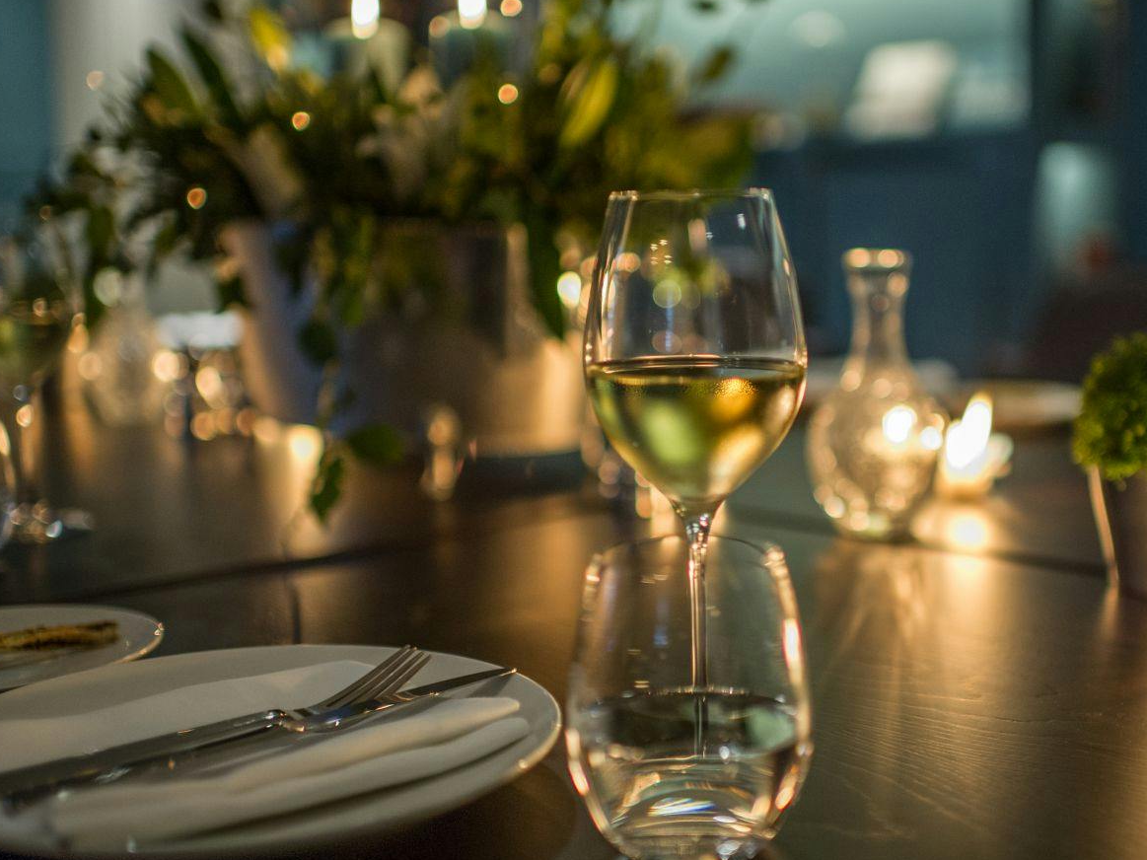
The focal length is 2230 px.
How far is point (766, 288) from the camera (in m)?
0.976
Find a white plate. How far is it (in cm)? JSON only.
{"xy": [262, 830], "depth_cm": 80.0}
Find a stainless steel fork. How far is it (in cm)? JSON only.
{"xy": [197, 736], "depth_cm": 86.7}
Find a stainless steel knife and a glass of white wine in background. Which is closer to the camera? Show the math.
Stainless steel knife: at (192, 748), depth ~ 86.0 cm
Glass of white wine in background: at (695, 354), depth ~ 98.9 cm
Depths: 86.0 < 98.9
Answer: stainless steel knife
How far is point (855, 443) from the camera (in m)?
1.446
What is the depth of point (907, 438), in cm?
144.2
